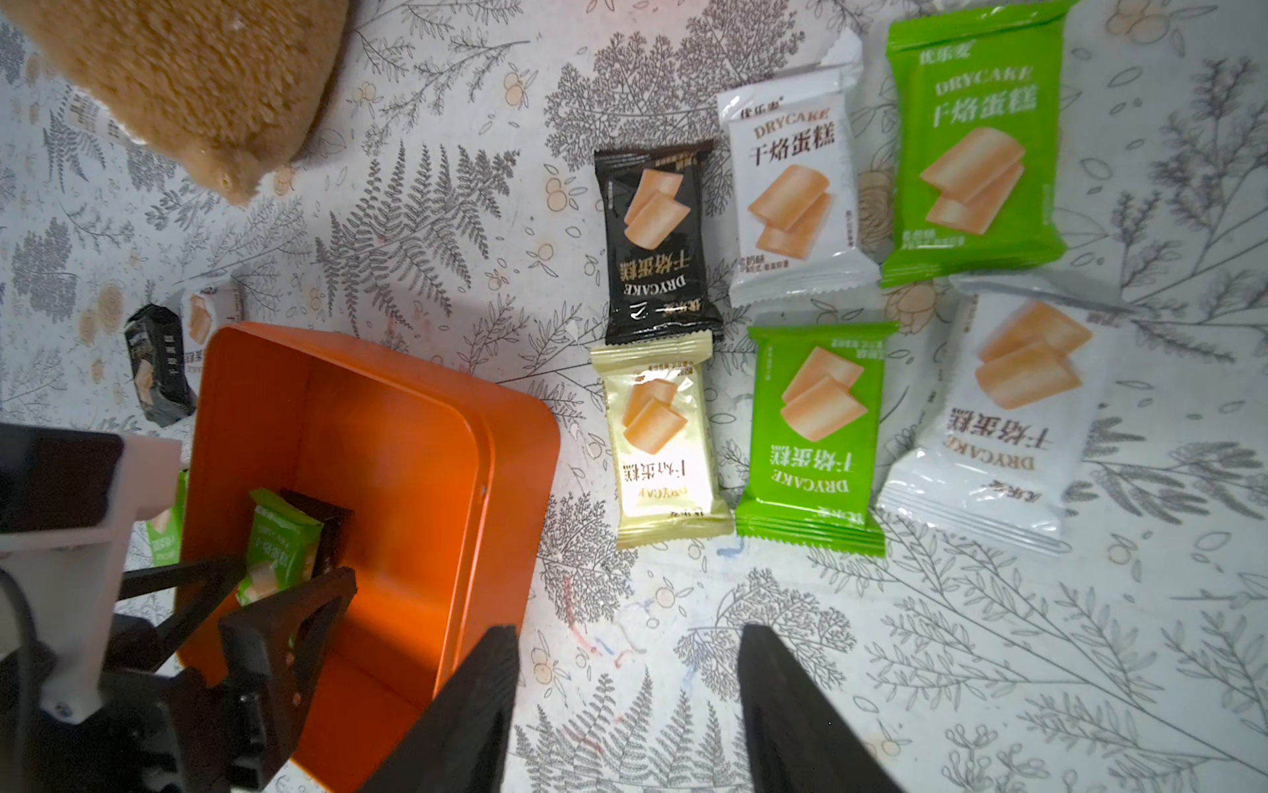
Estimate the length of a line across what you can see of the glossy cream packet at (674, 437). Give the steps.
Physical size ≈ 4.3 cm
Endpoints: (611, 447), (709, 433)
Size in the image = √((709 - 611)² + (447 - 433)²) = 99 px
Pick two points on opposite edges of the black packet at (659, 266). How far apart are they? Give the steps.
Physical size ≈ 7.7 cm
Endpoints: (653, 149), (664, 336)
Size in the image = √((664 - 653)² + (336 - 149)²) = 187 px
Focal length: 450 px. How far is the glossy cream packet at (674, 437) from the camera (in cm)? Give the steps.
Depth = focal length × physical size / size in the image = 450 × 4.3 / 99 = 19.5 cm
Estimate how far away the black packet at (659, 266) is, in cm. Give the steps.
Depth = focal length × physical size / size in the image = 450 × 7.7 / 187 = 18.5 cm
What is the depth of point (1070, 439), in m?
0.143
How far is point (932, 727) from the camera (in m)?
0.169
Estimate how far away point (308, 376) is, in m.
0.283
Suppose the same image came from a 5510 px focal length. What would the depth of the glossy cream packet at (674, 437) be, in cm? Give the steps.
Depth = focal length × physical size / size in the image = 5510 × 4.3 / 99 = 239.3 cm
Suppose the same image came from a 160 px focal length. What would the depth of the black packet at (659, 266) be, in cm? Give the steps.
Depth = focal length × physical size / size in the image = 160 × 7.7 / 187 = 6.6 cm
